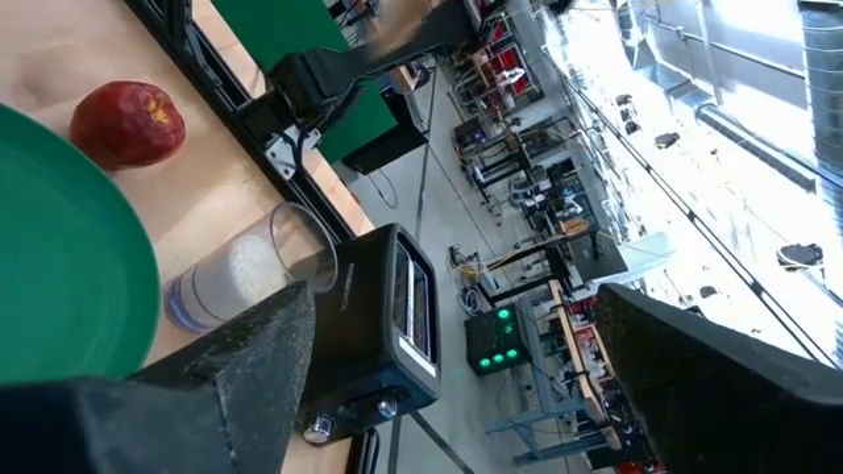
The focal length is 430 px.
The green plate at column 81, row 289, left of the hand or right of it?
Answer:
left
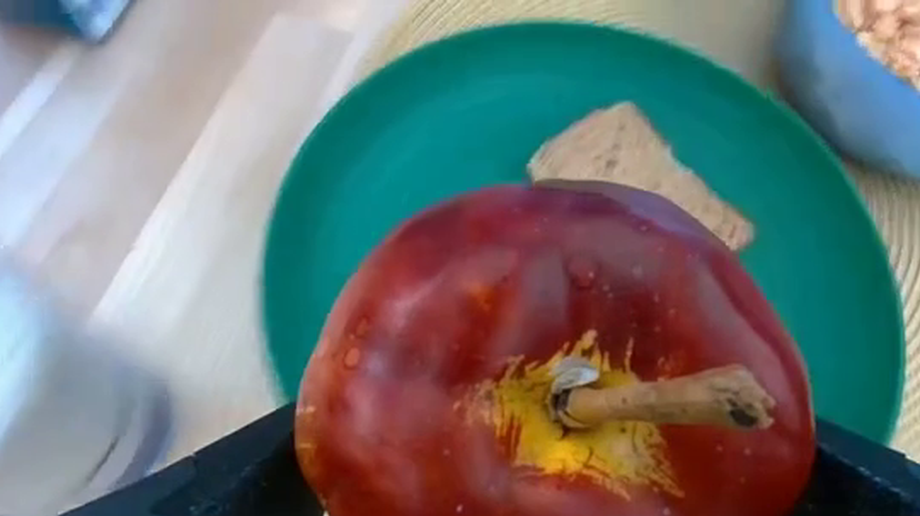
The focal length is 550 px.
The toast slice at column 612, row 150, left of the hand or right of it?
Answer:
right
